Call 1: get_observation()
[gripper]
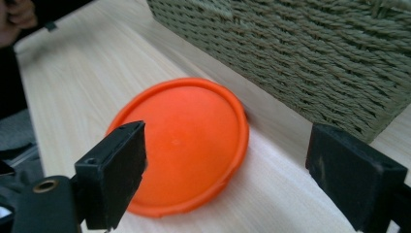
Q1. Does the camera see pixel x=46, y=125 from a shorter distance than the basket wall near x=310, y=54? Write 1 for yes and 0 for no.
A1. 0

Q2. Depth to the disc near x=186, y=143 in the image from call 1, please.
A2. Approximately 21.3 centimetres

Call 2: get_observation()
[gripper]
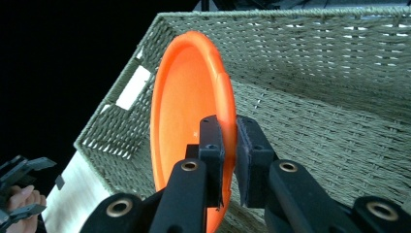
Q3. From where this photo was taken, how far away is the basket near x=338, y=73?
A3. Approximately 24.3 centimetres

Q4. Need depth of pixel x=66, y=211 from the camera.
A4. Approximately 47.8 centimetres

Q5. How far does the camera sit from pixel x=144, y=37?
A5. Approximately 35.0 centimetres

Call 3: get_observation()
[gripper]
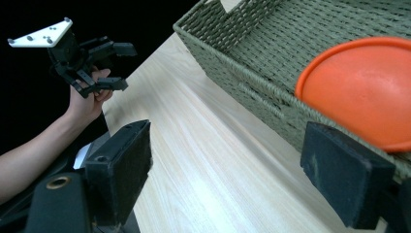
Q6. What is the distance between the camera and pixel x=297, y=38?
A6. Approximately 34.3 centimetres

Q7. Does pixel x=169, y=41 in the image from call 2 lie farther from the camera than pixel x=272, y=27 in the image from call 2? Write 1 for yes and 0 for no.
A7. 1

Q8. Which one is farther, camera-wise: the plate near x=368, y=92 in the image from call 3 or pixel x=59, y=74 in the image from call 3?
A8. Pixel x=59, y=74 in the image from call 3

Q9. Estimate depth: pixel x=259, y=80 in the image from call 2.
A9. Approximately 32.8 centimetres

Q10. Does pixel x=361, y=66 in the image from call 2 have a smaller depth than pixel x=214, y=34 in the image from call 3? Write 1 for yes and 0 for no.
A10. 1

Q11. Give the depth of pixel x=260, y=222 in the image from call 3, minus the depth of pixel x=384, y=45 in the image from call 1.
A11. 12.9 centimetres

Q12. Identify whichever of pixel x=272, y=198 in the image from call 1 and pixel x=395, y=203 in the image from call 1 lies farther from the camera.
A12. Pixel x=272, y=198 in the image from call 1

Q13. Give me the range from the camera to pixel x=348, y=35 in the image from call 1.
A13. Approximately 12.4 centimetres

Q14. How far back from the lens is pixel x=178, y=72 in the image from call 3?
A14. Approximately 47.2 centimetres

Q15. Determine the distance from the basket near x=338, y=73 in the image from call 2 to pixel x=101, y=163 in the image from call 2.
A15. Approximately 33.4 centimetres

